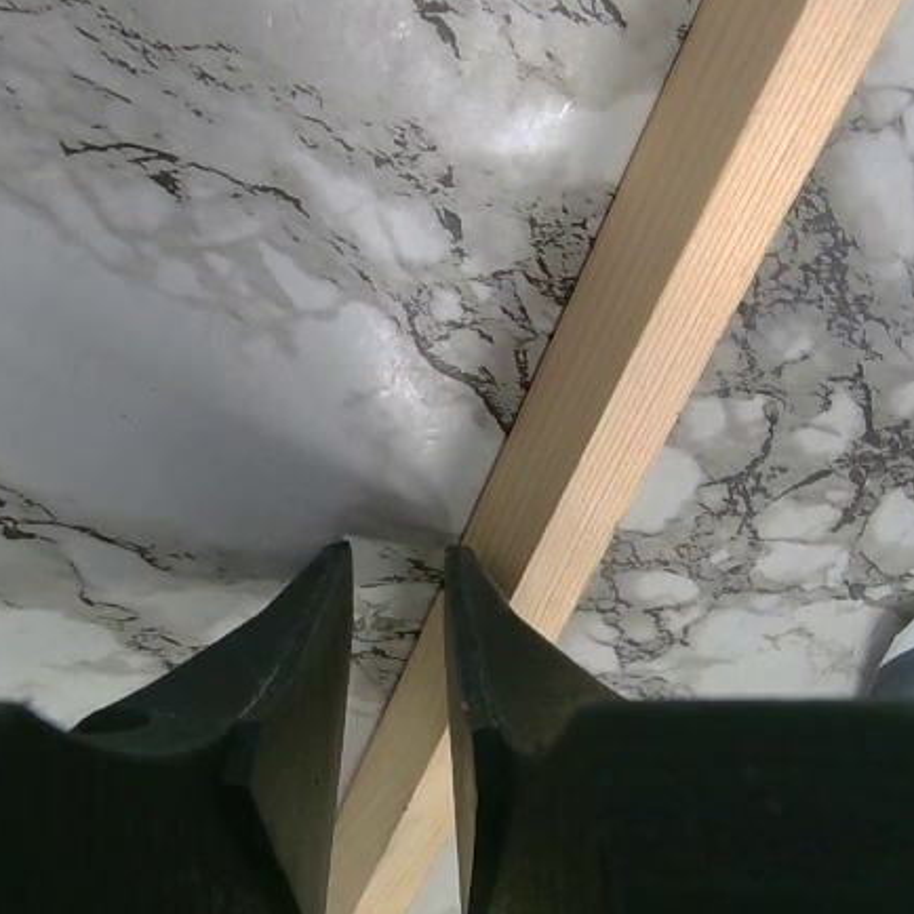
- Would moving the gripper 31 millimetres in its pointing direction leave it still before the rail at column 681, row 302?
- no
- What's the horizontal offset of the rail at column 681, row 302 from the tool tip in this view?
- right by 1.7 inches
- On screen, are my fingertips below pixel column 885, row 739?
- no
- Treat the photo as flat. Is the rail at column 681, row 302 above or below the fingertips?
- above
